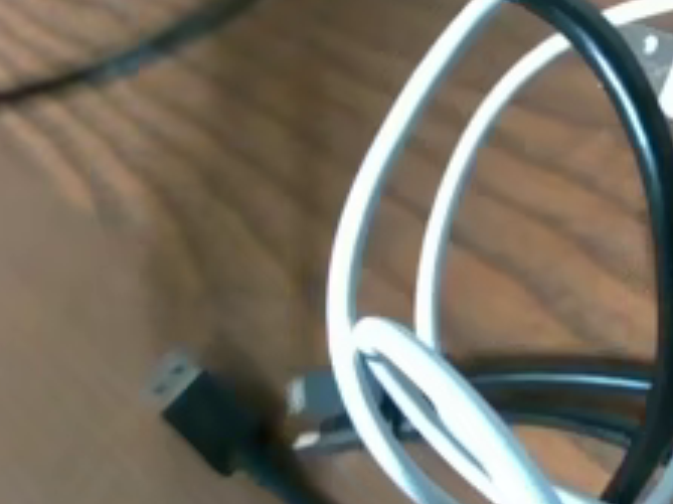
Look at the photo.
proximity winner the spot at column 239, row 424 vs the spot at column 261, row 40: The spot at column 239, row 424.
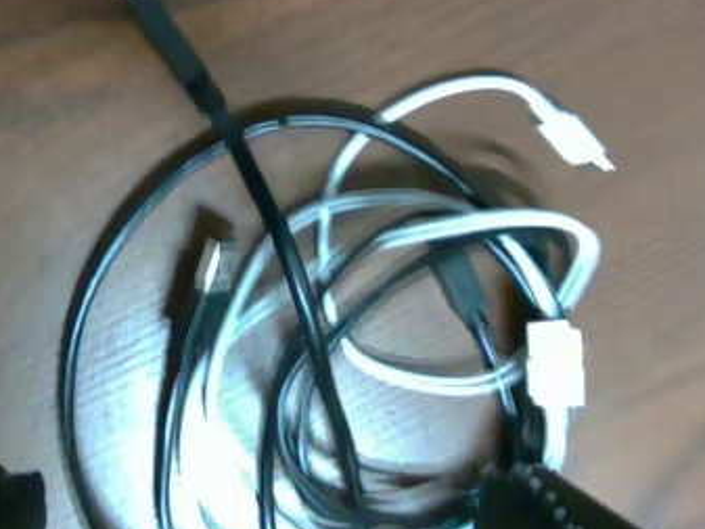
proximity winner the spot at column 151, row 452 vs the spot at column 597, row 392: The spot at column 151, row 452.
